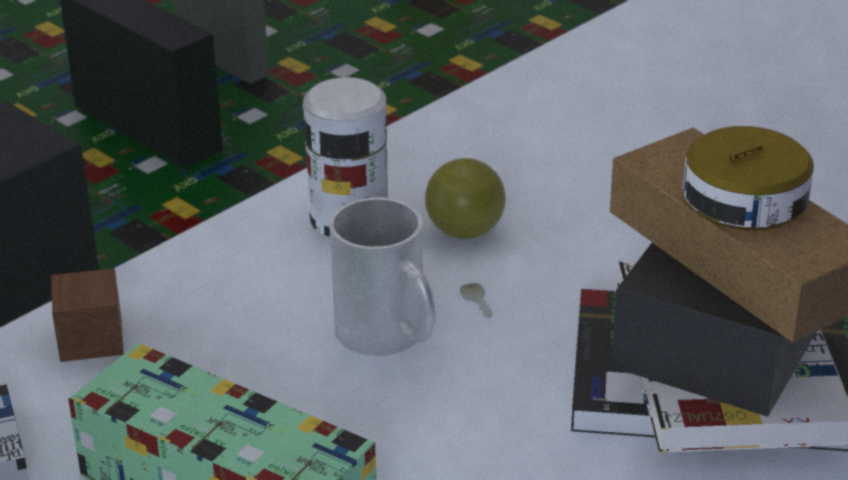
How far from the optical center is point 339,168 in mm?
1359

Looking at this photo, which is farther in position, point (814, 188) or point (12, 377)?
point (814, 188)

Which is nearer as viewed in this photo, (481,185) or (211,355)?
(211,355)

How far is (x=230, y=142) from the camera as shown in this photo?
3.360 meters

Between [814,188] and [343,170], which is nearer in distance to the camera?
[343,170]

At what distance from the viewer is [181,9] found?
3.615 m

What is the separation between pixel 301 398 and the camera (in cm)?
123.7

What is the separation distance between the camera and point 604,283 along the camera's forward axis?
1352mm

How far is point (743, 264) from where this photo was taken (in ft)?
3.679

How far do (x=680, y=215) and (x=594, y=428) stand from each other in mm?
165

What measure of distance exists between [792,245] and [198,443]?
1.338 ft

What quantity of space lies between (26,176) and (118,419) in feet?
5.148

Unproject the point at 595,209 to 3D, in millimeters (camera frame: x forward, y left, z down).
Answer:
(1441, -145, -26)

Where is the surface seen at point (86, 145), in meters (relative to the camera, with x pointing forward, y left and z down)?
(3.354, 0.666, -0.187)

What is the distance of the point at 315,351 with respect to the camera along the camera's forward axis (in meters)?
1.283

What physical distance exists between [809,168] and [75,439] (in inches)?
20.69

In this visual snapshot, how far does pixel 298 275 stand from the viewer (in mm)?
1365
